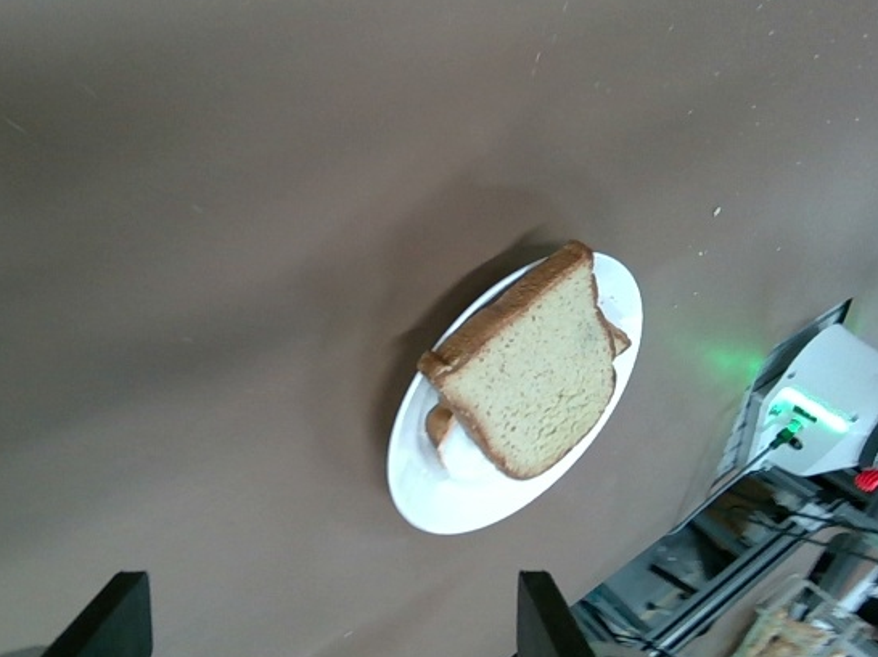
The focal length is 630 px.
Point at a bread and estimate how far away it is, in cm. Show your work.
Location: (525, 375)
Edge pixels: (464, 428), (604, 317)
Apparent span = √((604 - 464)² + (428 - 317)²) = 179 px
Real span ≈ 10.6 cm
Distance from the camera = focal length · real span / apparent span = 630 · 10.6 / 179 = 37.3 cm
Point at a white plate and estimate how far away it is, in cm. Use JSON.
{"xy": [460, 495], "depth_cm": 45.9}
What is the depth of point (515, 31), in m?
0.305
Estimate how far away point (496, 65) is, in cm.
30.9
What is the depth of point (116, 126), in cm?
22.9
